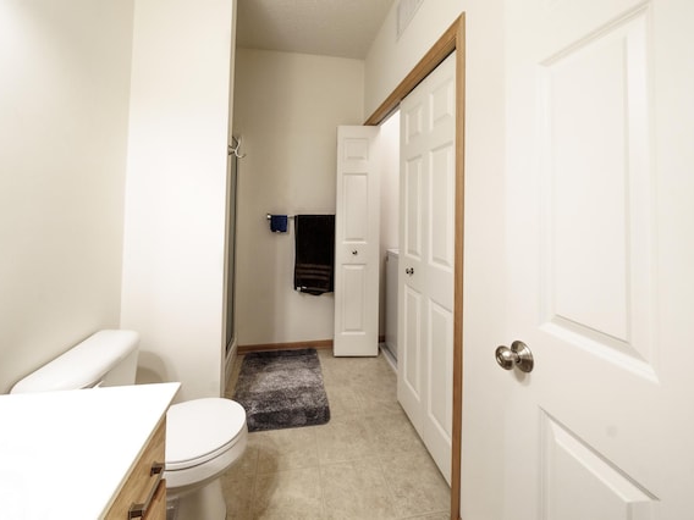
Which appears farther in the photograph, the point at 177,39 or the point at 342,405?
the point at 342,405

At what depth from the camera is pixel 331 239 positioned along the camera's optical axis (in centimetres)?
276

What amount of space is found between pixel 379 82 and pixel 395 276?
5.22 feet

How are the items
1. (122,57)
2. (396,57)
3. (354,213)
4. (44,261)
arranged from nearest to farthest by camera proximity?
1. (44,261)
2. (122,57)
3. (396,57)
4. (354,213)

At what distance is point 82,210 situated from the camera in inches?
45.6

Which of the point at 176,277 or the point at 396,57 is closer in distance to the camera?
the point at 176,277

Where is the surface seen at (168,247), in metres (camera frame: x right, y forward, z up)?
(-0.94, 1.54, 0.07)

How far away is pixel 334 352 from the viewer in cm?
272

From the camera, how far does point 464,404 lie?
3.90ft

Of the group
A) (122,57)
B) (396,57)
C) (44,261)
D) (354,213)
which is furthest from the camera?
(354,213)

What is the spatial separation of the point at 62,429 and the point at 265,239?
2.28m

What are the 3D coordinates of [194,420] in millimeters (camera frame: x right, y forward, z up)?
(-580, 1128, -610)

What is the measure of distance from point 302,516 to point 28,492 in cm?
111

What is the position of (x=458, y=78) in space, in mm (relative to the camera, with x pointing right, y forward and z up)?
(435, 1203, 710)

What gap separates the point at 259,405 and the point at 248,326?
948mm

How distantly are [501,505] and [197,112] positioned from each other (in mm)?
2093

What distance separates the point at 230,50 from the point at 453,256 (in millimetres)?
1575

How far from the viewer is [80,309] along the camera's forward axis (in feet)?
3.85

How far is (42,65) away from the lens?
3.07ft

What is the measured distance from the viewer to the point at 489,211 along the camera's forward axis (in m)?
1.06

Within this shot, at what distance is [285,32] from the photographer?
241cm

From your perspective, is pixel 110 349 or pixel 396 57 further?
pixel 396 57

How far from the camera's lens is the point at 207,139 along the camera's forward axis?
1.56m
